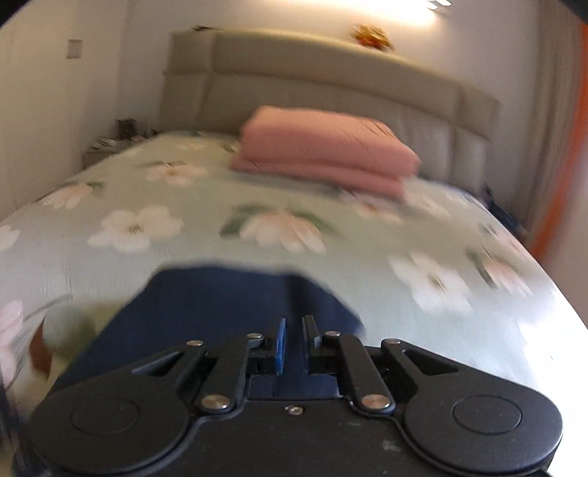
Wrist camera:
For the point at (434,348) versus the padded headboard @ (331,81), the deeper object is the padded headboard @ (331,81).
